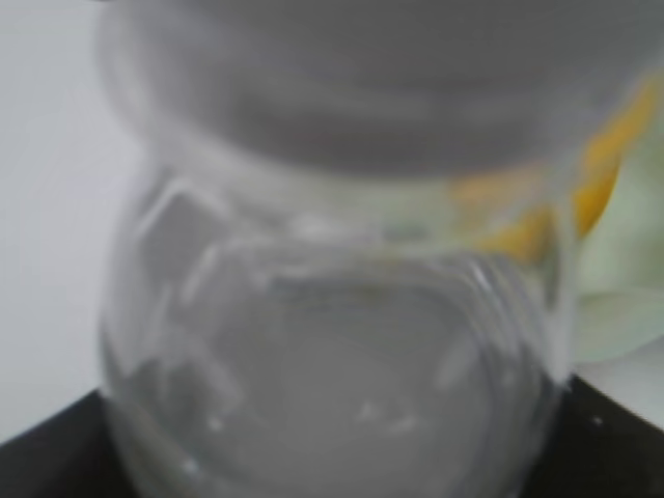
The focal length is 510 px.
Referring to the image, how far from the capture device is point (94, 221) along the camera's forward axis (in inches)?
7.99

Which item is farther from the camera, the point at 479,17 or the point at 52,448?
the point at 479,17

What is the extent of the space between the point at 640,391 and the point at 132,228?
0.619 feet

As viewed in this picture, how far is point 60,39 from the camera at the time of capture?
0.275 metres

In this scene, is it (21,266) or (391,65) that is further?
(391,65)

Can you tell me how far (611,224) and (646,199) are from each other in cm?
2.1

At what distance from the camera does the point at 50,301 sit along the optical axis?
181 millimetres

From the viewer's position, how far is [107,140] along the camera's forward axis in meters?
0.230

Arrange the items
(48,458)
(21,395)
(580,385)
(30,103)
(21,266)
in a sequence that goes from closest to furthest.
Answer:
(48,458)
(580,385)
(21,395)
(21,266)
(30,103)

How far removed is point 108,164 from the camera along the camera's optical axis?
0.727 feet

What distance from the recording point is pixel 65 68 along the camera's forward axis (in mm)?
261

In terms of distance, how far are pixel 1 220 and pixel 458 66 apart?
0.211 metres

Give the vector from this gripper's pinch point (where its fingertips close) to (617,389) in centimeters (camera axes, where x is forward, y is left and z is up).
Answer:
(4.7, -9.0, -2.0)

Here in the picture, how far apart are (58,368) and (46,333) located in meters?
0.015

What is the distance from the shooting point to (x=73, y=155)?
224 mm

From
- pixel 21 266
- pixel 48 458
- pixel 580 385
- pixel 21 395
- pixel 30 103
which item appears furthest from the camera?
pixel 30 103

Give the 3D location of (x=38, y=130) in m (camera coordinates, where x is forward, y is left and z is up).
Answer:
(0.233, 0.133, 0.045)

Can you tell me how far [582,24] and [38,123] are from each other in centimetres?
25.8

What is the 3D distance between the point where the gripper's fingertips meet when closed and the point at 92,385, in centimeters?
9.1

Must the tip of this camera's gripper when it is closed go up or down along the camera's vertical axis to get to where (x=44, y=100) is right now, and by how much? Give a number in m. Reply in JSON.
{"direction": "up", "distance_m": 0.094}

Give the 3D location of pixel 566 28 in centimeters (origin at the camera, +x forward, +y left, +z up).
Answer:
(24.6, -11.2, 9.6)

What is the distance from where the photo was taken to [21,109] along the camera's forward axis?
241 mm

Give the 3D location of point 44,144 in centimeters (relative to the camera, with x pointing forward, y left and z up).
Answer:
(22.8, 12.8, 3.8)

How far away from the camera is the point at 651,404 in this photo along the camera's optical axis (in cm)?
16.5

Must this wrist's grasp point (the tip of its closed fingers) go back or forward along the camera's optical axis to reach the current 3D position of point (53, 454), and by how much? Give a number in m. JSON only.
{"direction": "back", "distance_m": 0.051}

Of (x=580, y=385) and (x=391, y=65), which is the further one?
(x=391, y=65)

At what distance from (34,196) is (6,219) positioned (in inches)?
0.54
